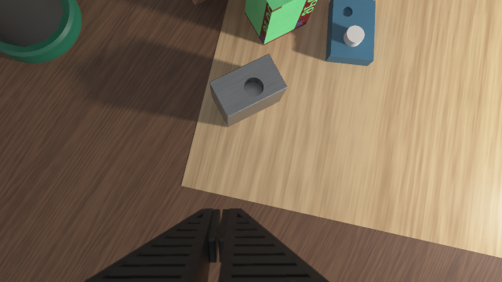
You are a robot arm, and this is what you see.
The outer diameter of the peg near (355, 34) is 1.8cm.
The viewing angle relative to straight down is 9 deg.
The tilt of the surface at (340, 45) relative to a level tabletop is 1 deg.
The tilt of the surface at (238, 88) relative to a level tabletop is 0 deg.
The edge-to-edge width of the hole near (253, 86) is 1.8cm.
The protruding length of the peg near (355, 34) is 1.0cm.
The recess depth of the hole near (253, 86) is 1.4cm.
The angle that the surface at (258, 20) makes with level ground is 90 deg.
